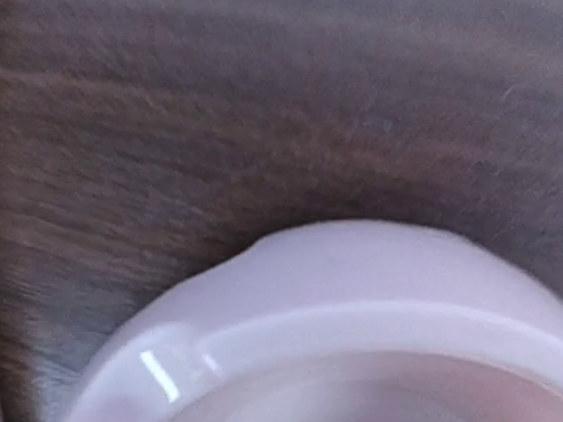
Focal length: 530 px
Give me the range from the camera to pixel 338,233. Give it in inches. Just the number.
4.6

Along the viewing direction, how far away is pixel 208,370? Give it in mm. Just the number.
80

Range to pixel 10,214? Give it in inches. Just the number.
5.2

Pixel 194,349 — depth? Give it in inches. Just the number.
3.2

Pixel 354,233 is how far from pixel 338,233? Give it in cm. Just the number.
0.3

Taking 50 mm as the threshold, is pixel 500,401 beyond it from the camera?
yep

